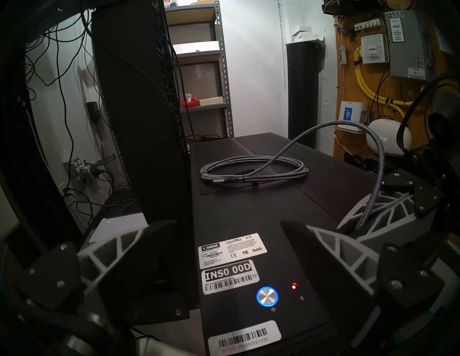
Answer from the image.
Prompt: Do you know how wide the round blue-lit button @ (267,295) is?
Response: 1.8 cm

